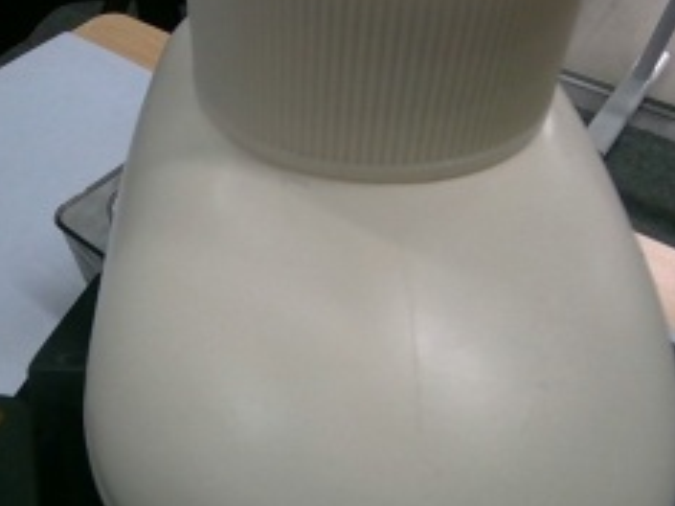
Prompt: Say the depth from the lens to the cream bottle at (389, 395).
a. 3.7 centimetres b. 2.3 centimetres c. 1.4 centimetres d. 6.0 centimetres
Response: d. 6.0 centimetres

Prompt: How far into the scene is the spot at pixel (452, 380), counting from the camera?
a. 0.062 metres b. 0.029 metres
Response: a. 0.062 metres

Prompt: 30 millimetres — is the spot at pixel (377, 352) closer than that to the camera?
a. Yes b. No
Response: b. No

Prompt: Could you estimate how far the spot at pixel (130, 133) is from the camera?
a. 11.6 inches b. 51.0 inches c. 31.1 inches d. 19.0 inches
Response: d. 19.0 inches

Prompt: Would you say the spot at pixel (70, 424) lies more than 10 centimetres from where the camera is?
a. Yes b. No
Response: b. No

